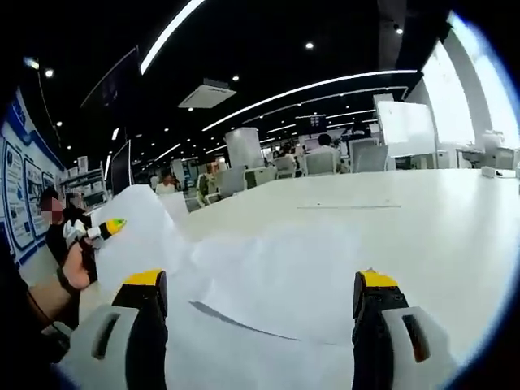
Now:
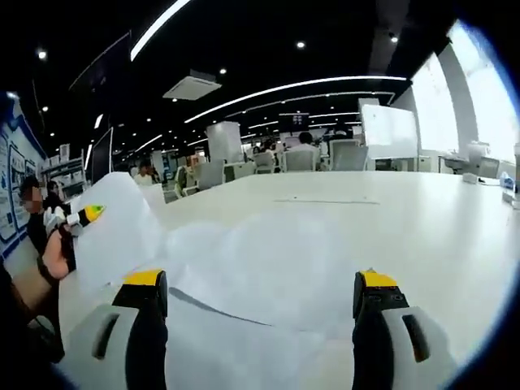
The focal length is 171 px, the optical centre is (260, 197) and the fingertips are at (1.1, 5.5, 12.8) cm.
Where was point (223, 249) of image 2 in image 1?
[246, 260]
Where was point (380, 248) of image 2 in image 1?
[402, 254]
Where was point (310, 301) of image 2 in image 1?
[333, 314]
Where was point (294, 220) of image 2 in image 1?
[316, 228]
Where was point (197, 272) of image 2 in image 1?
[220, 285]
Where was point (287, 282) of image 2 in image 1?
[310, 294]
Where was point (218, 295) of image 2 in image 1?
[241, 308]
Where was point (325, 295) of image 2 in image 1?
[347, 306]
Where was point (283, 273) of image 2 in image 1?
[307, 285]
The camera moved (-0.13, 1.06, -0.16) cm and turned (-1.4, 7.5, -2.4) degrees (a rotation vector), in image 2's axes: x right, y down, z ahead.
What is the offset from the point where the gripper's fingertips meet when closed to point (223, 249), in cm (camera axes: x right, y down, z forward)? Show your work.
Same point in image 1: (246, 260)
Lens distortion: small
Without the rotation = (246, 260) rotated by (1.4, -7.5, 2.4) degrees = (221, 255)
Shift in y = 255 − 249 = 6 px, too small to triangulate
Depth by eye ≈ 25.6 cm
Right of the camera ≈ -5.7 cm
Down from the camera ≈ 8.1 cm
Offset = (right, down, depth) − fingertips = (-5.7, 8.1, 25.6) − (1.1, 5.5, 12.8) = (-6.8, 2.6, 12.8) cm
Would closing now pinch that exact spot? no
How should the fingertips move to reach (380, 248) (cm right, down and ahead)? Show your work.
Same point in image 1: (402, 254)
Lens distortion: too large to triangulate
Depth by eye ≈ 18.8 cm
Right of the camera ≈ 16.8 cm
Down from the camera ≈ 7.1 cm
Offset = (right, down, depth) − fingertips = (16.8, 7.1, 18.8) − (1.1, 5.5, 12.8) = (15.7, 1.6, 6.0) cm
Would closing now pinch that exact spot? no
